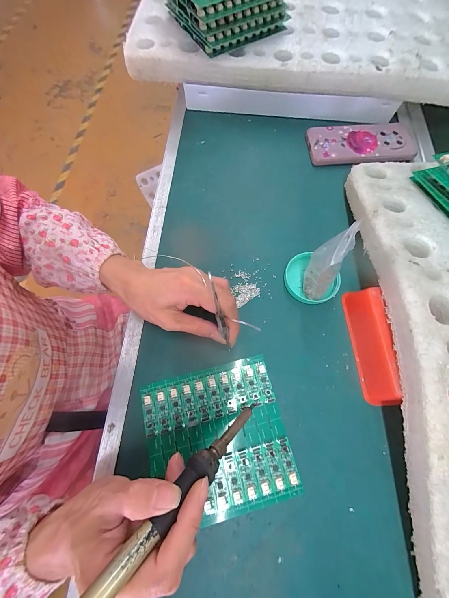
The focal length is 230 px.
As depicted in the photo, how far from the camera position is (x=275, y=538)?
0.21m

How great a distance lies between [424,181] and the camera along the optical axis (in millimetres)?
289

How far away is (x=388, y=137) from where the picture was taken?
0.36m

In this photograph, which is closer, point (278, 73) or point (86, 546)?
point (86, 546)

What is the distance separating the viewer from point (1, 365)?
0.20 metres

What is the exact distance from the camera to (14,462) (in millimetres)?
245

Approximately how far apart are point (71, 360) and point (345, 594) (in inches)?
15.19

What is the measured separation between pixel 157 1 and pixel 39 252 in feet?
1.52

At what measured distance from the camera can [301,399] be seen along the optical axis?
0.25m

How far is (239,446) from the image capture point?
9.25 inches

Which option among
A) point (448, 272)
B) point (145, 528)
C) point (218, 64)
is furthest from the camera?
point (218, 64)

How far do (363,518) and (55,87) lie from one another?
8.095 feet

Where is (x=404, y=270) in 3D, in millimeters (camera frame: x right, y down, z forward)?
(174, -27, 226)

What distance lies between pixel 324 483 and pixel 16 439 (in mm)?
305

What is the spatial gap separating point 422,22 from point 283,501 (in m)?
0.69

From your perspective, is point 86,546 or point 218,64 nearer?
point 86,546

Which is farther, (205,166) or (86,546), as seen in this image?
(205,166)

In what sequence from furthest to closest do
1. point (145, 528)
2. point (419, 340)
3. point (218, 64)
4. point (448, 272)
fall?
1. point (218, 64)
2. point (448, 272)
3. point (419, 340)
4. point (145, 528)

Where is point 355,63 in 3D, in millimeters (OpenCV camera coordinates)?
(189, -339, 336)

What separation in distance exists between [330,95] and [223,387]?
45.3 centimetres

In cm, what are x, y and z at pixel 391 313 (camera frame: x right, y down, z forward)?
(16.8, 1.5, 23.5)

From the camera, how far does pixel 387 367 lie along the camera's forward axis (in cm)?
22.8

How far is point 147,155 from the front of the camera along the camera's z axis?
5.018ft
